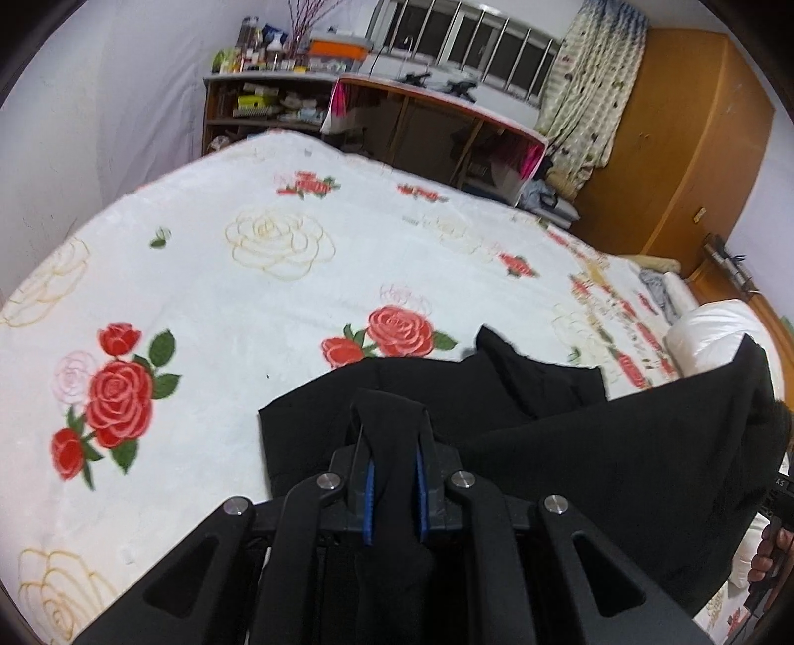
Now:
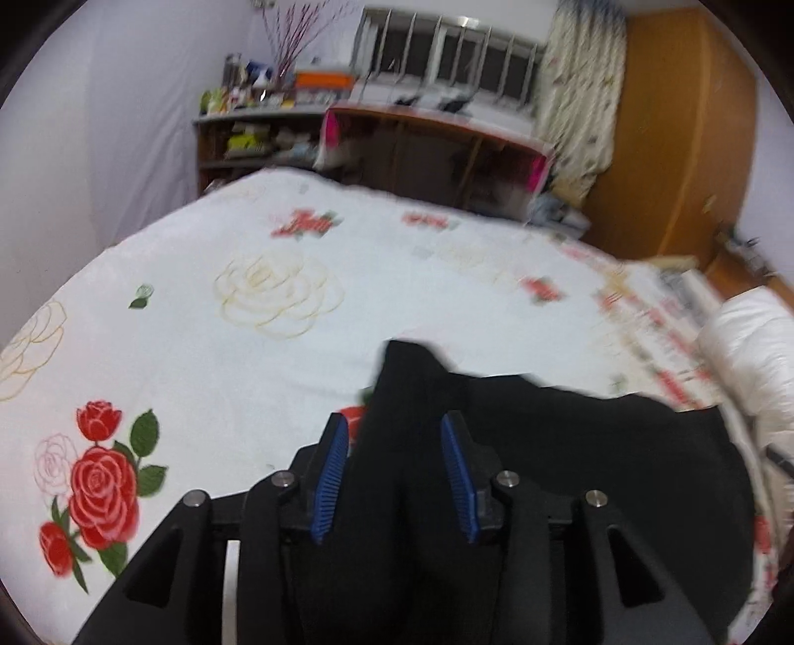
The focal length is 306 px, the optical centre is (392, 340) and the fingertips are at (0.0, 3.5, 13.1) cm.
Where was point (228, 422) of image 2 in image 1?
[234, 342]
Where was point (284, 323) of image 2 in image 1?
[285, 267]
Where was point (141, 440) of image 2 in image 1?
[158, 353]
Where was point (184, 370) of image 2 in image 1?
[198, 300]
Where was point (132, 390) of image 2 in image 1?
[151, 315]
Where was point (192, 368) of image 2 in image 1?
[205, 299]
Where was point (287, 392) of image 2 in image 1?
[285, 322]
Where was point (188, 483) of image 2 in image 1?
[199, 387]
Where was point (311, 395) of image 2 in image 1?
[305, 325]
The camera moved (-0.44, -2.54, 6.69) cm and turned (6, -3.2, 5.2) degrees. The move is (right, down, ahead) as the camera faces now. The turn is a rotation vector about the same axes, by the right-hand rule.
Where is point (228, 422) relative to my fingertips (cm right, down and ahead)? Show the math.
Same point in image 1: (234, 342)
Lens distortion: too large to triangulate
Depth by eye ≈ 23.4 cm
Right of the camera ≈ -14.5 cm
Down from the camera ≈ 7.2 cm
From the fingertips = (right, down, depth) − fingertips = (-14.5, 7.2, 23.4) − (0.0, 3.5, 13.1) = (-14.5, 3.7, 10.3) cm
Between the fingers? no
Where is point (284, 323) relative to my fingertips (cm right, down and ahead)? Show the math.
Same point in image 1: (285, 267)
Lens distortion: too large to triangulate
Depth by eye ≈ 34.8 cm
Right of the camera ≈ -12.9 cm
Down from the camera ≈ -2.1 cm
From the fingertips = (right, down, depth) − fingertips = (-12.9, -2.1, 34.8) − (0.0, 3.5, 13.1) = (-12.9, -5.6, 21.7) cm
Between the fingers? no
